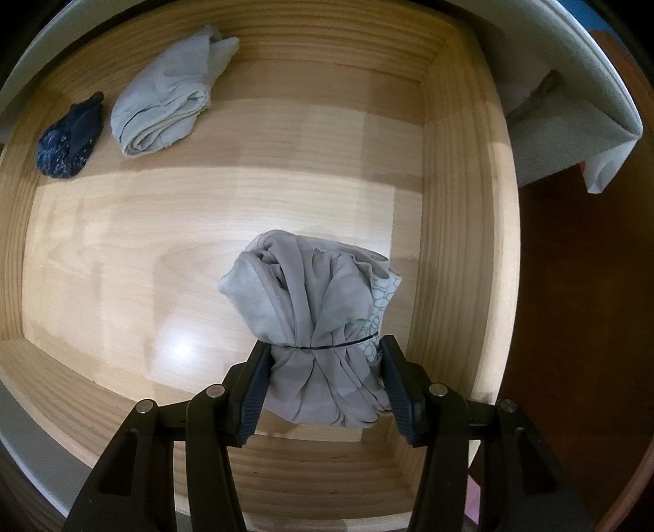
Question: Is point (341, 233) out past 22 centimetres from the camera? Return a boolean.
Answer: false

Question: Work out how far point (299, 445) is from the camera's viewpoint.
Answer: It's roughly 14.6 centimetres from the lens.

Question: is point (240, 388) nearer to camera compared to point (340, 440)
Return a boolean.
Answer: true

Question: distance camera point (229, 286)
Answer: Depth: 10.0 centimetres.

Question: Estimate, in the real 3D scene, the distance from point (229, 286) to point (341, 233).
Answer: approx 7.5 centimetres

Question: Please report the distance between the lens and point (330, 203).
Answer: That's 14.6 centimetres.

